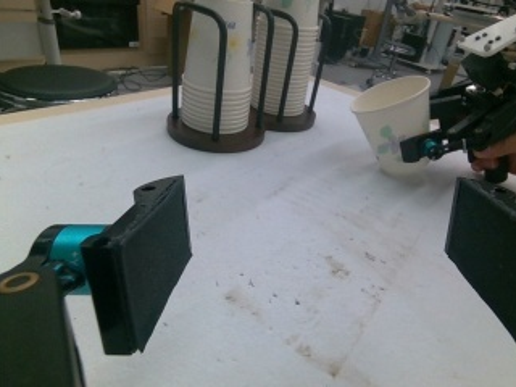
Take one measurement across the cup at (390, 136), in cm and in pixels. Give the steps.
Real size ~ 10.5 cm
Endpoints: (390, 81), (390, 174)
Size in pixels = 174 - 81 = 93 px
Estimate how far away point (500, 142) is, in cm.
33.1
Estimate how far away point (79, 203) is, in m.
0.253
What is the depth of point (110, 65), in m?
2.586
